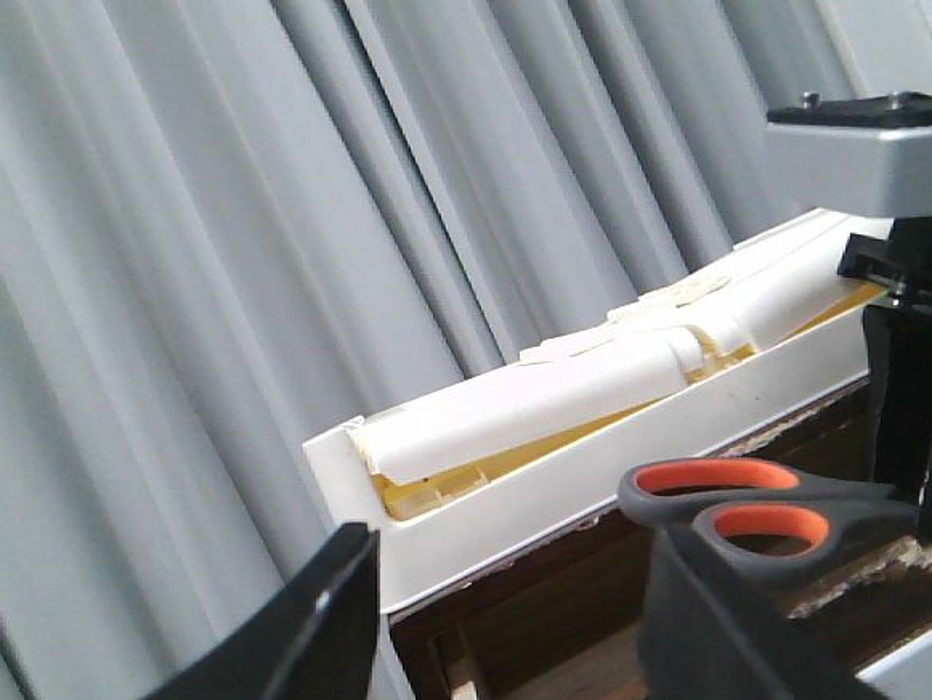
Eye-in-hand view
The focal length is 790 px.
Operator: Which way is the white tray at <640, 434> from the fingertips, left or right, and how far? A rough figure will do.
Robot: right by 2 inches
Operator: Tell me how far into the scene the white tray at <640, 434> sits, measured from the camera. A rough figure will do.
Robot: 12 inches
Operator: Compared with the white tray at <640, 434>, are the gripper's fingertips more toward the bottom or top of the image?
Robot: bottom
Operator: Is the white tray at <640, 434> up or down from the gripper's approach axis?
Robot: down
